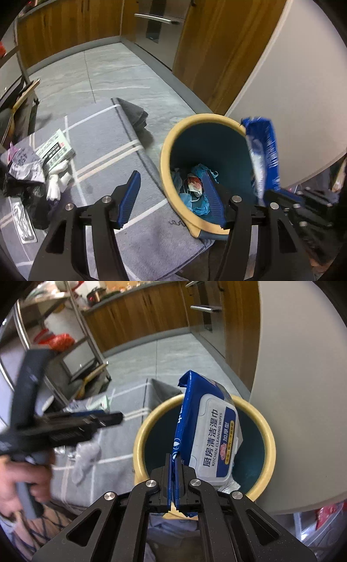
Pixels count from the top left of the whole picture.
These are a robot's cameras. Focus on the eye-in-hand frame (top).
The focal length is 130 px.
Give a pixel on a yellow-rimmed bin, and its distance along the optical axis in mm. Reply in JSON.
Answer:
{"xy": [165, 151], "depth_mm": 222}

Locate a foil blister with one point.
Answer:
(22, 223)

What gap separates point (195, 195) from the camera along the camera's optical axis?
41.9cm

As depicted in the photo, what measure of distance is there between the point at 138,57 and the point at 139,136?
2.683 ft

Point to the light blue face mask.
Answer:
[187, 200]

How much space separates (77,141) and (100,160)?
7.6 cm

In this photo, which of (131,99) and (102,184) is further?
(131,99)

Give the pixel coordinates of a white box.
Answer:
(55, 149)

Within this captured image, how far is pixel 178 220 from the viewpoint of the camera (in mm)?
192

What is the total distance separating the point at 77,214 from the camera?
0.058 m

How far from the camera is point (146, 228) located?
0.581ft

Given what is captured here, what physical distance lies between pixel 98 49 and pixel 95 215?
1564 mm

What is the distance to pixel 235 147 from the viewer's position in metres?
0.329

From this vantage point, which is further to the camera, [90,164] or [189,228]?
[90,164]

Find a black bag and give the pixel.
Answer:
[23, 184]

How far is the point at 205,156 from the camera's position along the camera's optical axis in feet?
1.355

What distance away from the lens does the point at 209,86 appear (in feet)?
1.671

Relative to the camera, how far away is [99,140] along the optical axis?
244 millimetres

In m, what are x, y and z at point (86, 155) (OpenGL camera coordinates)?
(-0.168, -0.026, -0.222)

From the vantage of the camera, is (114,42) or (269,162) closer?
(269,162)

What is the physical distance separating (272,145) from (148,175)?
0.646 feet

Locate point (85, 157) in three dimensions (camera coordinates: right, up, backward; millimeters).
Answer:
(-168, -31, -219)

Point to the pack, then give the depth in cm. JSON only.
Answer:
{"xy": [263, 156], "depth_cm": 14.0}
